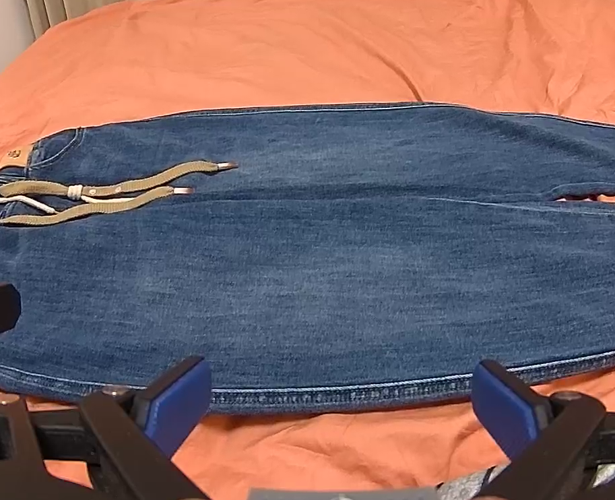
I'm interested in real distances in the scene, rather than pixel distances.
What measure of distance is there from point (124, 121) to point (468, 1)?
74.8cm

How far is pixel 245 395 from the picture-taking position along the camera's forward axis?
0.321 m

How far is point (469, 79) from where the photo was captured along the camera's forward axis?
2.260 ft

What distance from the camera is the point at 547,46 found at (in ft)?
2.414

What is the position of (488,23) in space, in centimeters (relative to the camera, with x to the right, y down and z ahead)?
(33.8, -43.9, 84.8)

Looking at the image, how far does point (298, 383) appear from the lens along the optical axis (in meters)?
0.331

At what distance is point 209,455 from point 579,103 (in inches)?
25.69

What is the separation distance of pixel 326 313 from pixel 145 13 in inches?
36.98

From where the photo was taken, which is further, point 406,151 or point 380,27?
point 380,27

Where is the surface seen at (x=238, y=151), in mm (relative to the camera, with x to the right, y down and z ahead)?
(-79, -112, 560)

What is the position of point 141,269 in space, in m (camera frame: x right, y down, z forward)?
(-0.143, 0.017, 0.416)

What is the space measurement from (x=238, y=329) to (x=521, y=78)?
577mm

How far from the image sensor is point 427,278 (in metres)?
0.406

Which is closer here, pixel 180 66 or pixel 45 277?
pixel 45 277

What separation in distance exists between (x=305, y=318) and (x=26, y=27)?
1887 mm

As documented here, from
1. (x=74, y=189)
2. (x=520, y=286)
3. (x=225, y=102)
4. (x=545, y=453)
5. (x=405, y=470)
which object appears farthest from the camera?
(x=225, y=102)

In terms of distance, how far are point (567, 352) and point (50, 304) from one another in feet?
1.379

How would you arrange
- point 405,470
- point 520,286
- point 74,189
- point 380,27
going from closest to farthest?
point 405,470
point 520,286
point 74,189
point 380,27

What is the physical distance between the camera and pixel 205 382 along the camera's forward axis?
0.122 metres

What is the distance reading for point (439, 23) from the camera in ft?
2.834

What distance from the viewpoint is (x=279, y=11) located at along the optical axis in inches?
36.86

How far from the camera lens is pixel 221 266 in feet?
1.387

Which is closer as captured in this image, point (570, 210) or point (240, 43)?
point (570, 210)
